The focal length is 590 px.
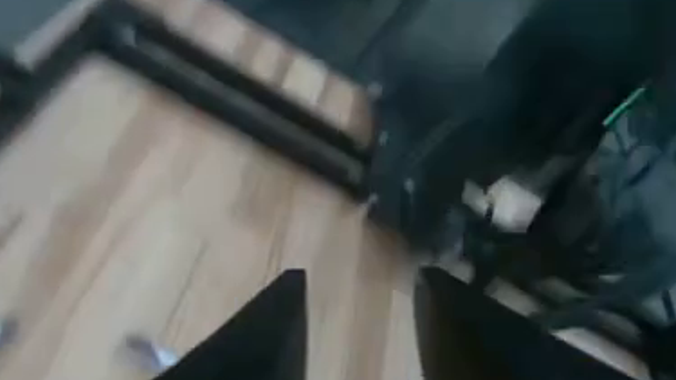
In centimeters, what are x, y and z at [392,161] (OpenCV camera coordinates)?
(5.8, -3.1, 63.9)

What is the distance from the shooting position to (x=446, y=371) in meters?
0.089

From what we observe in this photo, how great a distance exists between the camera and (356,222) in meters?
0.597

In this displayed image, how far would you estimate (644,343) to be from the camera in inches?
28.06

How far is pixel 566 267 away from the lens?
64.7 cm

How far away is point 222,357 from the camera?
2.72 inches

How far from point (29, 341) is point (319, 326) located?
0.223m

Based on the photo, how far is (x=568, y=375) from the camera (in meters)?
0.066

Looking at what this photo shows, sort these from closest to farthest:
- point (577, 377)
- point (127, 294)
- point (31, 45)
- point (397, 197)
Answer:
1. point (577, 377)
2. point (127, 294)
3. point (31, 45)
4. point (397, 197)

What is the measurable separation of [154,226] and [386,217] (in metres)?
0.249

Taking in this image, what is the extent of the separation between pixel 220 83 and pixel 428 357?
54.1 cm

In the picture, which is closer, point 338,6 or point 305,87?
point 305,87

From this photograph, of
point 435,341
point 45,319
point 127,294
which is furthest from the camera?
point 127,294

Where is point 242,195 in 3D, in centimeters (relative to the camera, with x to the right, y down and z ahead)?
(-8.9, 0.5, 53.7)

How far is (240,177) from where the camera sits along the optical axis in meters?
0.549

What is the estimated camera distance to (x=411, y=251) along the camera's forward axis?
61.4cm

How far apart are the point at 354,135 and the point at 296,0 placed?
1.764 metres

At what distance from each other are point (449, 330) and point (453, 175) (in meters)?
0.508

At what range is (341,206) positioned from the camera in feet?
1.973

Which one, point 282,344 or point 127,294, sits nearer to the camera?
point 282,344

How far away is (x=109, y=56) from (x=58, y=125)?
108 millimetres

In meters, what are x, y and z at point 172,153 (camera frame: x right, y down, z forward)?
(-0.150, -0.033, 0.520)

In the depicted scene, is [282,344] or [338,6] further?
[338,6]
